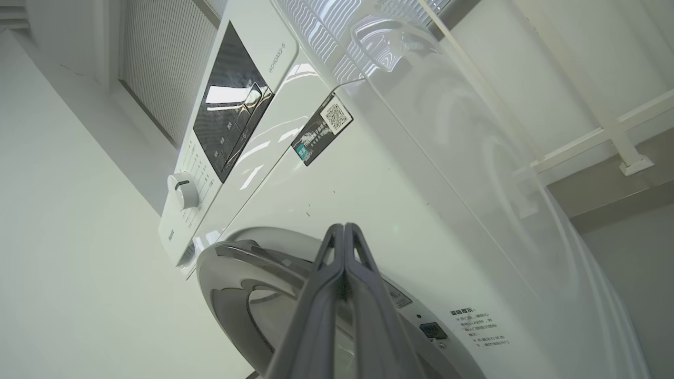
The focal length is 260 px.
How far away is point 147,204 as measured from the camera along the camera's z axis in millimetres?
1189

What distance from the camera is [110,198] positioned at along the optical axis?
3.770ft
